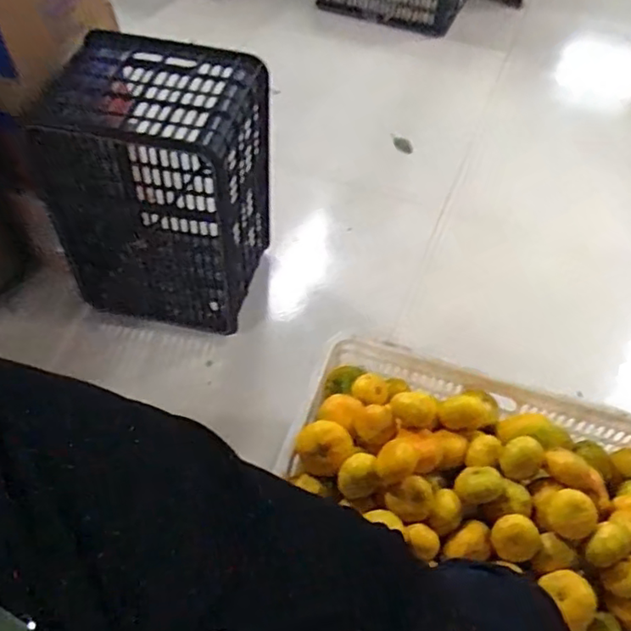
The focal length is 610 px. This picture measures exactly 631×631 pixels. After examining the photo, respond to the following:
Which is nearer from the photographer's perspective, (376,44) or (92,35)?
(92,35)

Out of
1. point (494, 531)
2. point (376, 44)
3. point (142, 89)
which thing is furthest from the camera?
point (376, 44)

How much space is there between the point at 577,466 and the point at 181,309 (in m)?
0.74

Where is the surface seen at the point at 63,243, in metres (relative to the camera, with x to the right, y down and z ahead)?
(-0.448, -0.127, 1.083)

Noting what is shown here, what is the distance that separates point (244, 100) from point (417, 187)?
33.91 inches

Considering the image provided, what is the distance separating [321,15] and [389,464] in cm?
164.7

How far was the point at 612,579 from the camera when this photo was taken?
2.335 feet

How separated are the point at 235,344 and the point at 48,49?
59.5 centimetres

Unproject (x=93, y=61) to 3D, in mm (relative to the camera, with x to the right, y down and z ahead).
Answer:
(-355, -407, 976)

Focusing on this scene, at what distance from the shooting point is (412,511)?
72.5 cm

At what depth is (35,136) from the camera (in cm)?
90.3

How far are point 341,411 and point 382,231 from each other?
0.70m

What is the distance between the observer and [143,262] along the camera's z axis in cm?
107.9

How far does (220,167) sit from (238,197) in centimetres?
15.3

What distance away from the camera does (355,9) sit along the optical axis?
6.425 feet

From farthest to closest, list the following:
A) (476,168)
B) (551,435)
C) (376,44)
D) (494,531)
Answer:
(376,44), (476,168), (551,435), (494,531)

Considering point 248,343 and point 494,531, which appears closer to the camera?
point 494,531

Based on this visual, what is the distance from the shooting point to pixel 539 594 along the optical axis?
0.53 metres

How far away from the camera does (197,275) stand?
1094mm

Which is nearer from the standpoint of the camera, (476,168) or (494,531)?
(494,531)

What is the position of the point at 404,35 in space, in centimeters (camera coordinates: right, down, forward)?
(28.3, -88.6, 192.6)

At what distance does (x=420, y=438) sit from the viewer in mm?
764

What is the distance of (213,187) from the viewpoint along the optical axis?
91.2 cm
